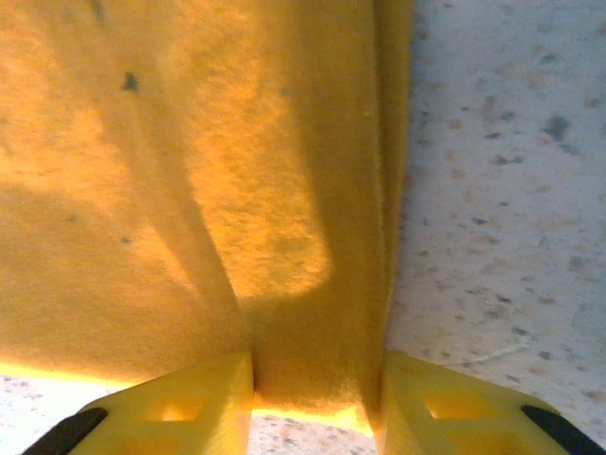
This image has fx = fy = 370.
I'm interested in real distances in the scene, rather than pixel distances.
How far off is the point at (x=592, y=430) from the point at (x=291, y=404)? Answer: 0.068 m
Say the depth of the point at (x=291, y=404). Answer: 0.095 m.
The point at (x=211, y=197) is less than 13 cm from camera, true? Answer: Yes
